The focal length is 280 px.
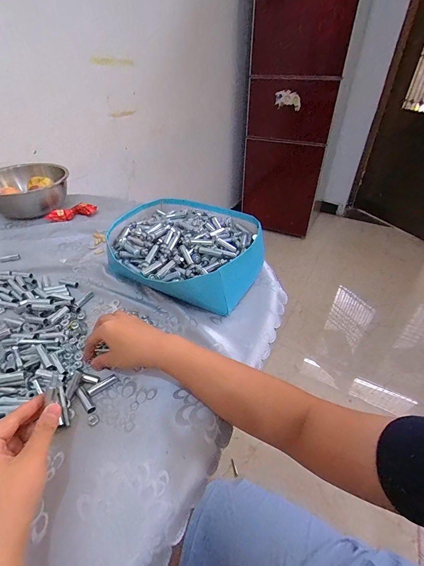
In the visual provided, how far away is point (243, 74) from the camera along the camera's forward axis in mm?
1663

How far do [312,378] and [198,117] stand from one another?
1.71m

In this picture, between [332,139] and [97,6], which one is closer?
[97,6]

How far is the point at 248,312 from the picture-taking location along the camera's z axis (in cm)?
51.1

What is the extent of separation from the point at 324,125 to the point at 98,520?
1984mm

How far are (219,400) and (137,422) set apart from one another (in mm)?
110

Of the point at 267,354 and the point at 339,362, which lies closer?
the point at 267,354

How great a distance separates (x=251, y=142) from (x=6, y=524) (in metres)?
2.06

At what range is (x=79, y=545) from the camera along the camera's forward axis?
0.878 feet

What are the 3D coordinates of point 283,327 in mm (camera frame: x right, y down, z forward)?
(366, 226, 1438)

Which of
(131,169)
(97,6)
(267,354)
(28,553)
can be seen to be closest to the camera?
(28,553)

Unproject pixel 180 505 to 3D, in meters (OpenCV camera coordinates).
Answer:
(-0.034, 0.236, 0.299)

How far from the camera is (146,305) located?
513 mm

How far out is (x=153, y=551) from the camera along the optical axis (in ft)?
0.89

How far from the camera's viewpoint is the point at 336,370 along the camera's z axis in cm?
133.5

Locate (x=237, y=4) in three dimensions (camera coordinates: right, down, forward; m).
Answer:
(0.130, -1.404, 1.416)

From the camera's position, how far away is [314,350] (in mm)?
1396

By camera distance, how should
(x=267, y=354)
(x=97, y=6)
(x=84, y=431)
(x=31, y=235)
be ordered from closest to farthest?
(x=84, y=431) < (x=267, y=354) < (x=31, y=235) < (x=97, y=6)

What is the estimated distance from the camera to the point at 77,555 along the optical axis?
0.861ft

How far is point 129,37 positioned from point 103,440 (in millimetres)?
1327

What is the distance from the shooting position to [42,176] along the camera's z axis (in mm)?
811

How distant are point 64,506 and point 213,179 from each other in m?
2.04

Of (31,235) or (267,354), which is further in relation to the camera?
(31,235)
